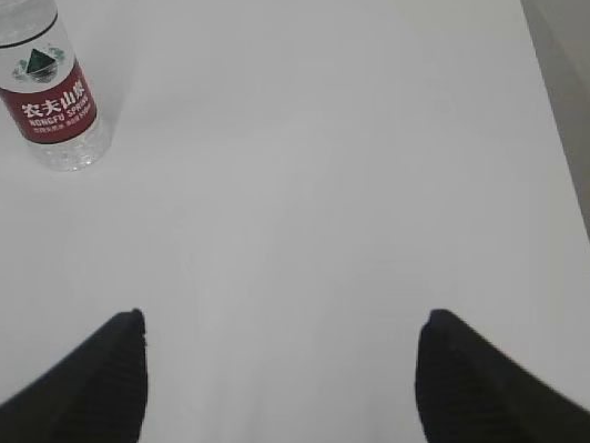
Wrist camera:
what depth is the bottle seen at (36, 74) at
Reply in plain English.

Seen from the camera, the bottle seen at (36, 74) lies at a depth of 14.6 in.

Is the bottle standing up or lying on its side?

It appears to be standing upright.

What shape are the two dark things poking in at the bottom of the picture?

They are pointed wedges that narrow toward their blunt tips.

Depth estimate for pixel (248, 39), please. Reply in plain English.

Measured from the camera, pixel (248, 39) is 21.7 in away.

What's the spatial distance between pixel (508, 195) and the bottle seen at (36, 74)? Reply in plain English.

The segment joining pixel (508, 195) and the bottle seen at (36, 74) has a length of 13.9 in.

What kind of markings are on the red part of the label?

White Chinese characters and English lettering

